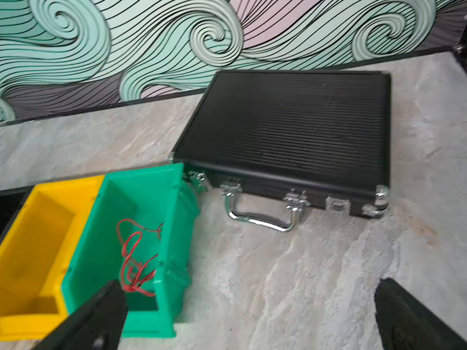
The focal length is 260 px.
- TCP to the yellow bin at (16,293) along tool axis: 0.162 meters
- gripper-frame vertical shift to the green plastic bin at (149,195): Down by 0.151 meters
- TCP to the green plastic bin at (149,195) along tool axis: 0.254 meters
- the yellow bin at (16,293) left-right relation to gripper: Left
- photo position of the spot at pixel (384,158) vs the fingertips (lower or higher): Higher
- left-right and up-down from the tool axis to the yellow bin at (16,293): Left by 0.301 meters, then down by 0.227 meters
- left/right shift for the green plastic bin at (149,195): Left by 0.144 meters
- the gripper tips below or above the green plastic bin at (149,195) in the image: Below
